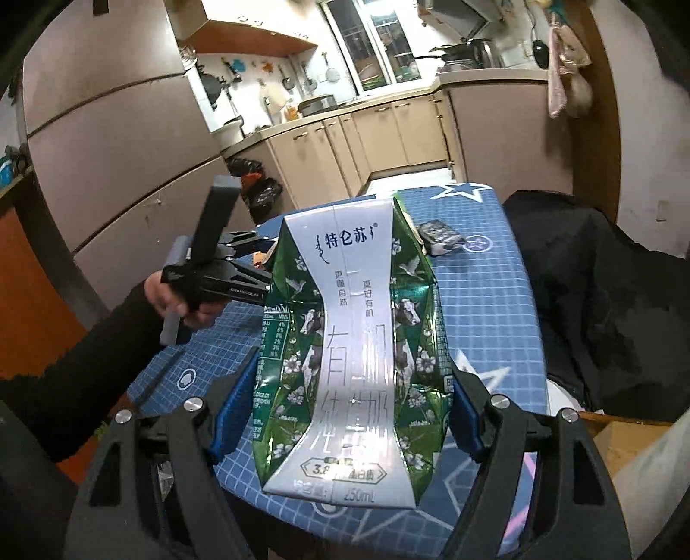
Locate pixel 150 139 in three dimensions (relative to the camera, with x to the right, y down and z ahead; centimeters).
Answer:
(-54.1, -39.9, 49.1)

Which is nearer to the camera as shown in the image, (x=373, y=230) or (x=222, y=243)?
(x=373, y=230)

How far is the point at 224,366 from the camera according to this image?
0.963ft

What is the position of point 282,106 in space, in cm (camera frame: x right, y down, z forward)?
(-59.7, -162.6, 197.0)

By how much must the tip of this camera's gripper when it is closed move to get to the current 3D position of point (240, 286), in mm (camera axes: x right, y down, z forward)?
(-103, -34, 108)

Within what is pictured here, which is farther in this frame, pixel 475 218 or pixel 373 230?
pixel 475 218

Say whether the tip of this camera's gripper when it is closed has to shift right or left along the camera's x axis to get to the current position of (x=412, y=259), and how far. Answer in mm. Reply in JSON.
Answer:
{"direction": "right", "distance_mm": 25}

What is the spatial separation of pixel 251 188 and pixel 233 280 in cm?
106.2

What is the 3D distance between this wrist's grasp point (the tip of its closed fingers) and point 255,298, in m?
0.146

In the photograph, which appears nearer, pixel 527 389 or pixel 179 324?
pixel 527 389

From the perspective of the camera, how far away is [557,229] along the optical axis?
0.574 m

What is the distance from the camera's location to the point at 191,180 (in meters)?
0.643

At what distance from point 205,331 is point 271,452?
14.11 inches

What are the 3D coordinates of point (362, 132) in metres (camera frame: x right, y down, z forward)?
(0.146, -1.505, 2.305)

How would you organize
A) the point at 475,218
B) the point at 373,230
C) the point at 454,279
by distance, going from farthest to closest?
the point at 475,218, the point at 454,279, the point at 373,230

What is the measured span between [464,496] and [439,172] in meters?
2.514

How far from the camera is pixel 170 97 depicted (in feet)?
1.684

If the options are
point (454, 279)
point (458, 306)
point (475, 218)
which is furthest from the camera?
point (475, 218)

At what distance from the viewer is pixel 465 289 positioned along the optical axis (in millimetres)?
264

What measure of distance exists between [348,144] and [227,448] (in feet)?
7.678

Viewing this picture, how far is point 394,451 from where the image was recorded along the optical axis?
0.228 ft

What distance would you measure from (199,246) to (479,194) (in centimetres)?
45.7

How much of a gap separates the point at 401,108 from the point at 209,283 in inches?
98.40

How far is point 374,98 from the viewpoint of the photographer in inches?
84.15

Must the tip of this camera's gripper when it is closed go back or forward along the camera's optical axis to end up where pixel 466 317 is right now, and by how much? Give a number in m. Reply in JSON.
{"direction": "forward", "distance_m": 0.106}

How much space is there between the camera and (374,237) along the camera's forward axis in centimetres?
10.6

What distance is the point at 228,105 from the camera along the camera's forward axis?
1449mm
